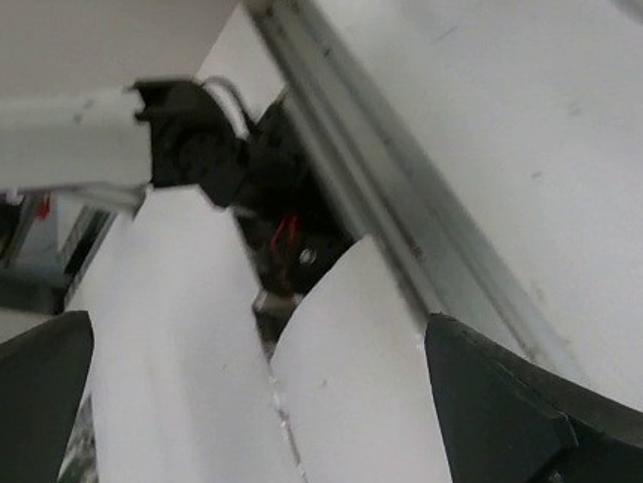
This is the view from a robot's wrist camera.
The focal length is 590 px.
In this image, which is closer: pixel <534, 474> or pixel <460, 30>? Pretty sure it's pixel <534, 474>.
Find the depth of pixel <435, 185>. Use millimetres. About 403mm from the camera.
What's the camera's distance to pixel <400, 228>? Use millimetres. It's roughly 422mm from the lens.
